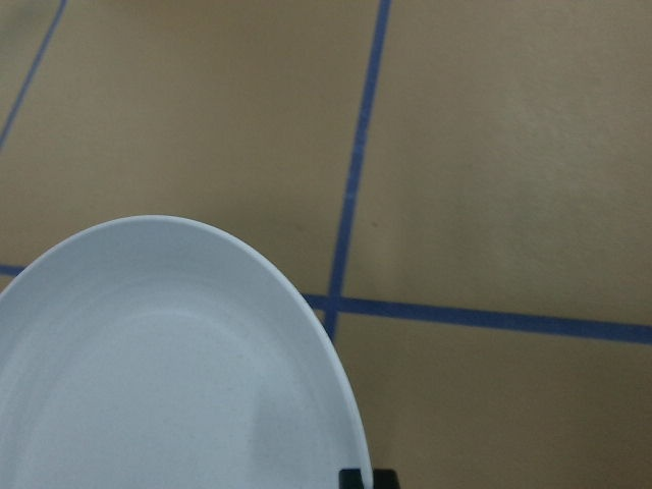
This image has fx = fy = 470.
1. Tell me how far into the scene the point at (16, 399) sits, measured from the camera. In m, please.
The point at (16, 399) sits about 0.227 m away.
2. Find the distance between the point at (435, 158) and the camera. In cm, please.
That's 32.2 cm.
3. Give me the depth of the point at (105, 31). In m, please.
Looks like 0.495 m.
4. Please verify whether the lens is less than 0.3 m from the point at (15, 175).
Nope.
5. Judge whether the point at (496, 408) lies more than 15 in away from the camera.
Nope.
